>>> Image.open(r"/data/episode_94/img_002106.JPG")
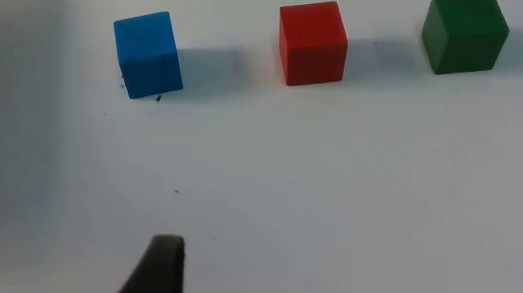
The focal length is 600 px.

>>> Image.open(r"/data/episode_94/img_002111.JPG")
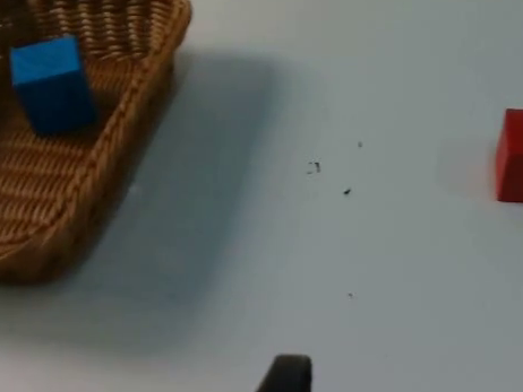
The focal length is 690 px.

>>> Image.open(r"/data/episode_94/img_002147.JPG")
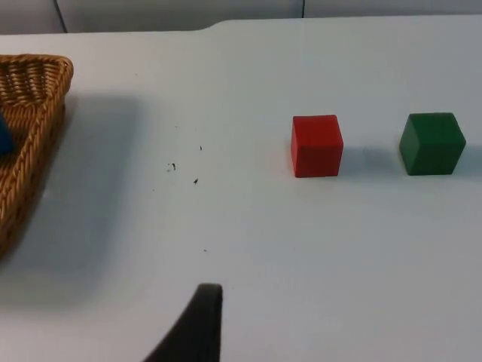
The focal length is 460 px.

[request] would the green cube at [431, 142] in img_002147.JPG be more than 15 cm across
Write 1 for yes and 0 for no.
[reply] 0
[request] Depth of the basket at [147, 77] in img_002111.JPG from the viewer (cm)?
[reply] 51.7
